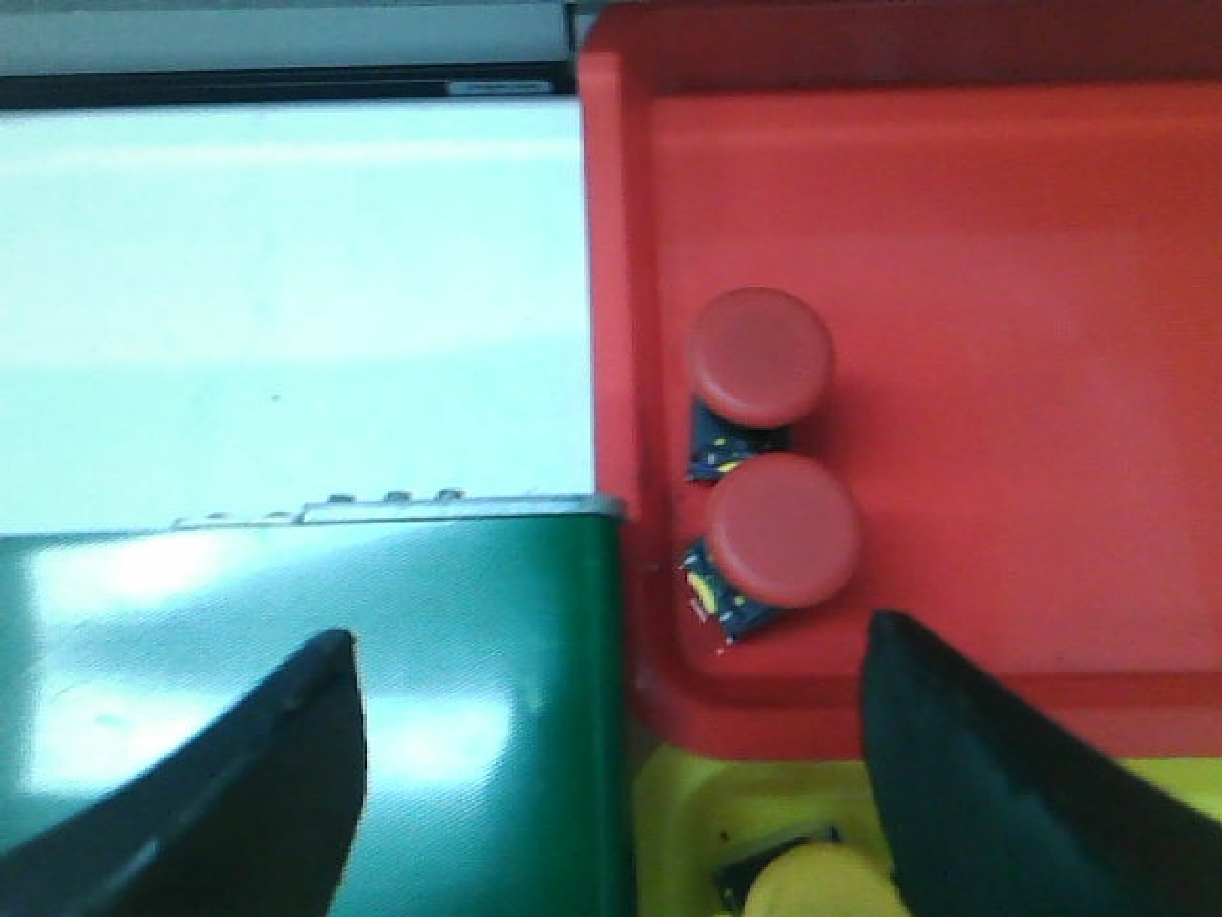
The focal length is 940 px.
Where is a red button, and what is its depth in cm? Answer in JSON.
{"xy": [783, 533], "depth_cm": 22.5}
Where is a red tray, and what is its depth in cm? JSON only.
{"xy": [982, 182], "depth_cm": 34.0}
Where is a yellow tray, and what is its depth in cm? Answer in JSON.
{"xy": [701, 807], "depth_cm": 25.8}
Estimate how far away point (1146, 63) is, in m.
0.341
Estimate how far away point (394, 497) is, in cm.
29.0
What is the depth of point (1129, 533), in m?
0.301
